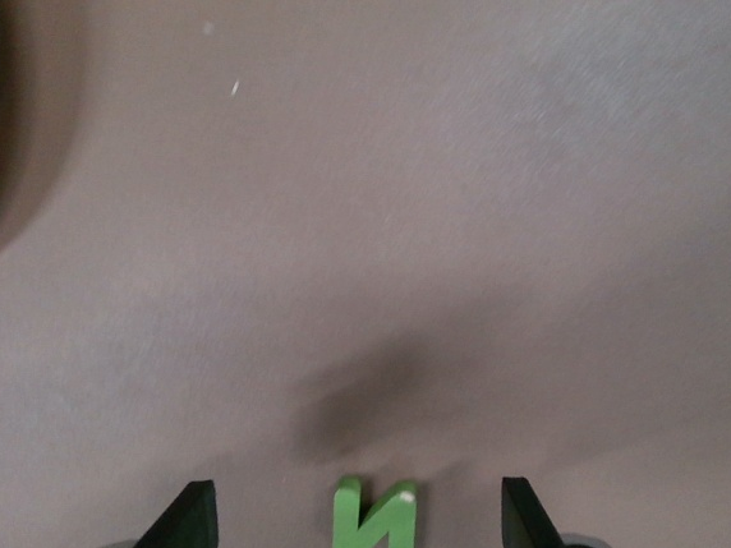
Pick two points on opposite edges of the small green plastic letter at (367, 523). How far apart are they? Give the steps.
True size: about 2.9 cm
Opposite edges: (334, 521), (414, 528)
Size in the image = sqrt((414 - 334)^2 + (528 - 521)^2) = 80 px
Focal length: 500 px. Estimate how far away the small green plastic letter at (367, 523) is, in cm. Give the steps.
Distance = focal length * true size / size in the image = 500 * 2.9 / 80 = 18.1 cm
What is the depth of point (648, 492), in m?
0.176
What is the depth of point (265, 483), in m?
0.187
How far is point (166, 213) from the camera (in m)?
0.172
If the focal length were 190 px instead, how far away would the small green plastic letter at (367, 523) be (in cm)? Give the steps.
Distance = focal length * true size / size in the image = 190 * 2.9 / 80 = 6.9 cm
